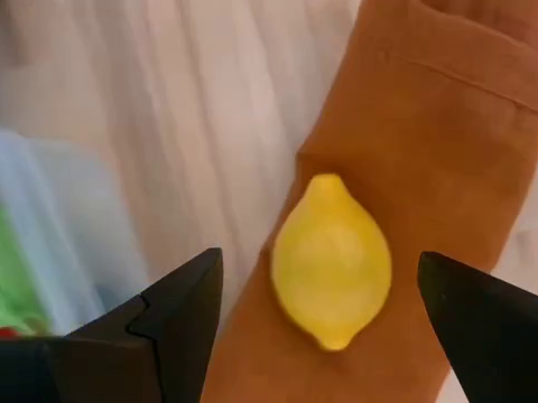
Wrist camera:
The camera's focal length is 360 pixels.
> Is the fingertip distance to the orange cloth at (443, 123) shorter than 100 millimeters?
yes
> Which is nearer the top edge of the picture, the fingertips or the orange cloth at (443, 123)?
the orange cloth at (443, 123)
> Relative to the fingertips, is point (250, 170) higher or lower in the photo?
higher
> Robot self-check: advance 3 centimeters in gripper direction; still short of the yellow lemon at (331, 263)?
no
